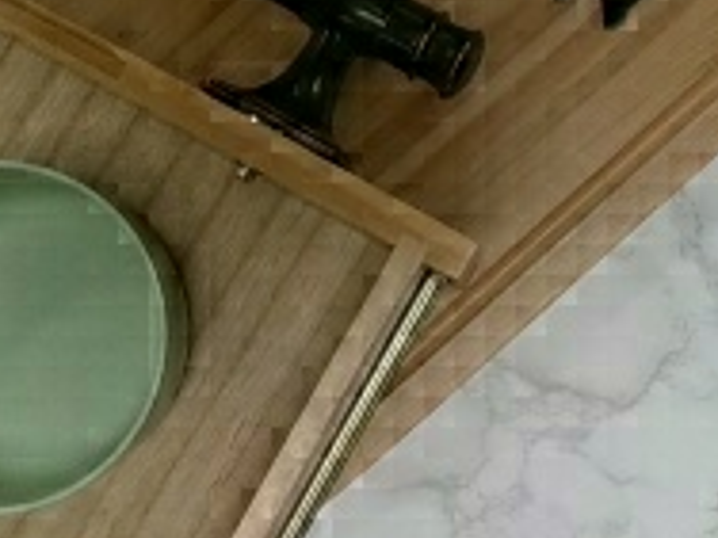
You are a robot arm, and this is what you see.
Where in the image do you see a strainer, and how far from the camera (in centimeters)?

Strainer not found

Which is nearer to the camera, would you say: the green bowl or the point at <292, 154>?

The point at <292, 154>

